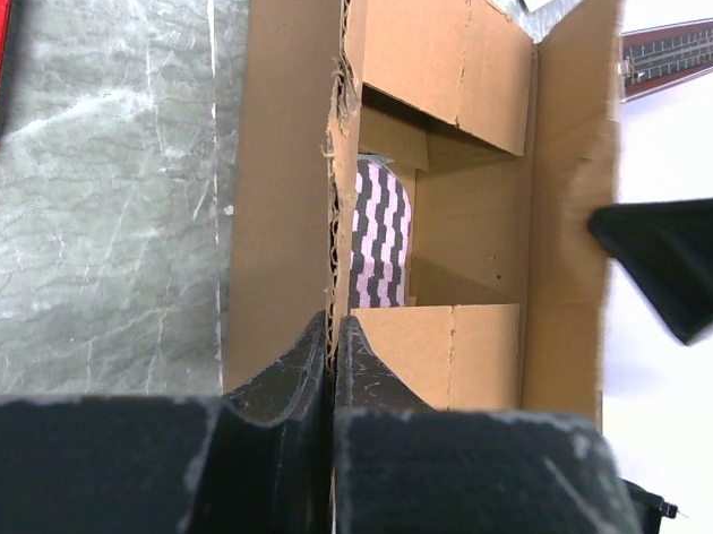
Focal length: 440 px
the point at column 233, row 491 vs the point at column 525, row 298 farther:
point at column 525, row 298
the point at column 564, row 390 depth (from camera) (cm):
26
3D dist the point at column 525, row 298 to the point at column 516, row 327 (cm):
2
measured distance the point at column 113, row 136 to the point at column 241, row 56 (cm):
9
